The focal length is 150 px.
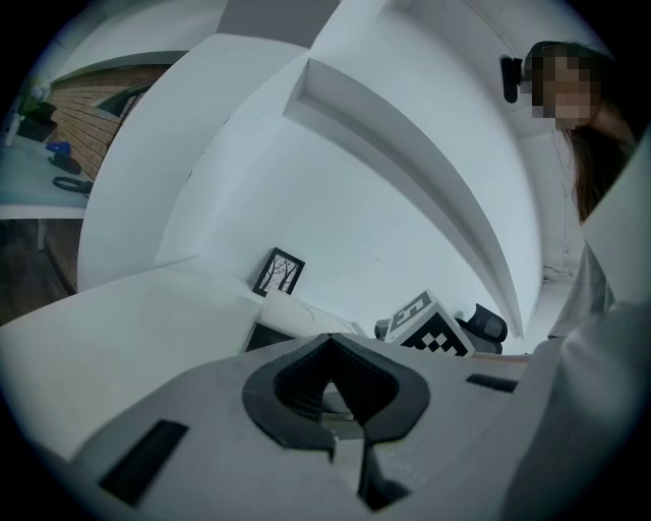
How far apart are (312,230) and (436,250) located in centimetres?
60.8

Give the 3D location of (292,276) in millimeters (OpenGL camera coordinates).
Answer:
(-111, -54, -484)

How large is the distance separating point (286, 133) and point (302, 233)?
0.360m

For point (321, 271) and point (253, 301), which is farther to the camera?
point (321, 271)

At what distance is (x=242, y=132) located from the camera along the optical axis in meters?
0.330

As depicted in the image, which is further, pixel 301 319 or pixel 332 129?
pixel 332 129

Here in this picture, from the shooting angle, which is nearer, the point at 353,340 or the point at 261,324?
the point at 353,340

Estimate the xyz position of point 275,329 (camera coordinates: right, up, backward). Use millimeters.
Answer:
(-77, -104, -211)

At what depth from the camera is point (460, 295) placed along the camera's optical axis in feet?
2.528

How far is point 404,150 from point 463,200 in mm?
368

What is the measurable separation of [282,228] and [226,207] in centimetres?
19.6

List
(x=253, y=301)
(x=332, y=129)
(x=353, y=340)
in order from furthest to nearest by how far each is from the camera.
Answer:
1. (x=332, y=129)
2. (x=253, y=301)
3. (x=353, y=340)

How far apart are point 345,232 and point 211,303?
448 mm

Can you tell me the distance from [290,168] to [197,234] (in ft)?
1.160

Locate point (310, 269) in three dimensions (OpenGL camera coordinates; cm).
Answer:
(-5.5, -3.3, -51.8)

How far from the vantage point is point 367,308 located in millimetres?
598

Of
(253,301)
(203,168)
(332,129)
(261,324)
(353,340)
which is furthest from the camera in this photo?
(332,129)

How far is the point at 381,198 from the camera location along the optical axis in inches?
21.70

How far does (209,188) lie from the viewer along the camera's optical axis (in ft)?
1.036

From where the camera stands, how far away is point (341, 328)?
0.336 m

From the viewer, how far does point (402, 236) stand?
0.595 metres

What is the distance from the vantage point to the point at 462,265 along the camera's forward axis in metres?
0.736

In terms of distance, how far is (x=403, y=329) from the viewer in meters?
0.122
